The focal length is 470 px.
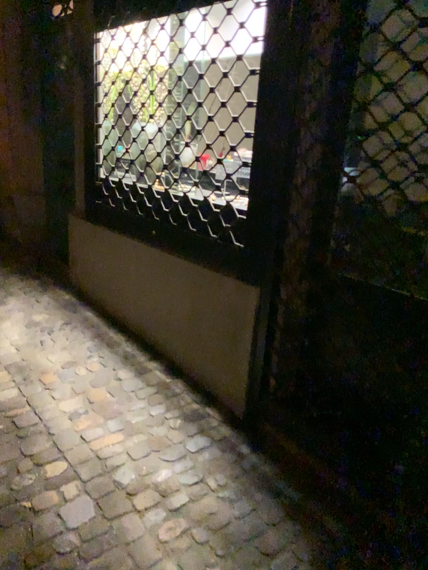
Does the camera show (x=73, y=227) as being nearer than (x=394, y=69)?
No

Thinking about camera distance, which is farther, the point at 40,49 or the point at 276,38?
the point at 40,49

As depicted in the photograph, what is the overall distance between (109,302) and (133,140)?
1.08 m

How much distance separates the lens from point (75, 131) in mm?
3223

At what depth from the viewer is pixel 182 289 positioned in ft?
8.09

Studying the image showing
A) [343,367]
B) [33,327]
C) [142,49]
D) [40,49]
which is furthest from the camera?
[40,49]

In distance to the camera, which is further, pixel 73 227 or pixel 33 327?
pixel 73 227

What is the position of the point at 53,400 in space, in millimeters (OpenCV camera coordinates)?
(-747, 572, 2199)

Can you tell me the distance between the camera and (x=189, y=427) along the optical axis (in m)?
2.11

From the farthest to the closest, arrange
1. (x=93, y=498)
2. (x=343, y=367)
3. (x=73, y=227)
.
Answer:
(x=73, y=227) > (x=343, y=367) > (x=93, y=498)

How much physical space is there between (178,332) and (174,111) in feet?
3.75

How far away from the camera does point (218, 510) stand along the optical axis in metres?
1.69

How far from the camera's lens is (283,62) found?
5.79 ft

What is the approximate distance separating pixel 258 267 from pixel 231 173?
1.46 ft

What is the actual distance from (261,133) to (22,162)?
10.2ft

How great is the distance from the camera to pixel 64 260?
3.90 m

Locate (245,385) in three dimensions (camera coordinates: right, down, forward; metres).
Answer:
(0.15, 0.49, 2.18)

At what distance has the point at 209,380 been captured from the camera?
2.38 meters

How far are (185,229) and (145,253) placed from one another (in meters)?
0.39

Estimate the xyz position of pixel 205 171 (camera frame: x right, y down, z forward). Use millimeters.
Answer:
(-39, -512, 2240)

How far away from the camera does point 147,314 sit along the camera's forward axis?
277 cm

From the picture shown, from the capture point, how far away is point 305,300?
208cm

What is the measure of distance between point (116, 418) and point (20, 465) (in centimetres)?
45
